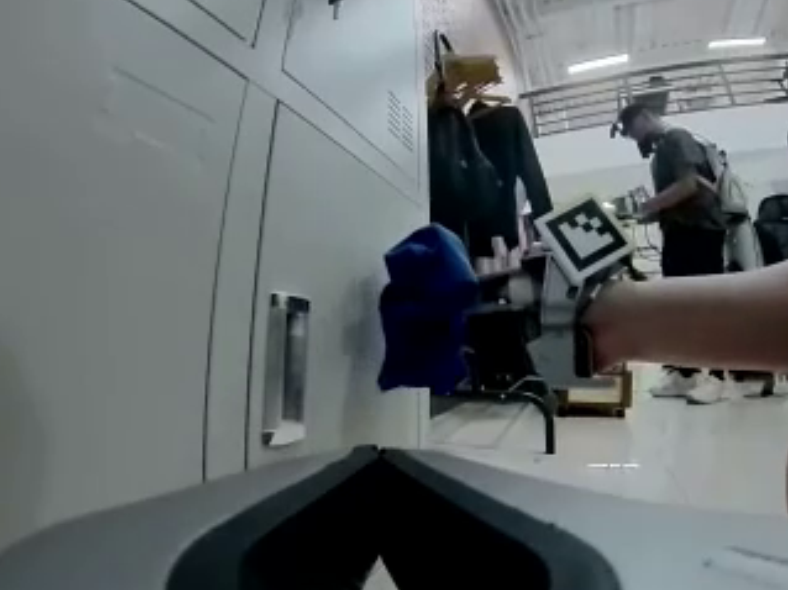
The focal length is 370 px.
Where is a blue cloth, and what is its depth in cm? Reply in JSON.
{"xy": [433, 287], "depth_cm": 30.9}
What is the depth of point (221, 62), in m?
0.224
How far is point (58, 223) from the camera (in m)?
0.138
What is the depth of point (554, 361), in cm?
28.4
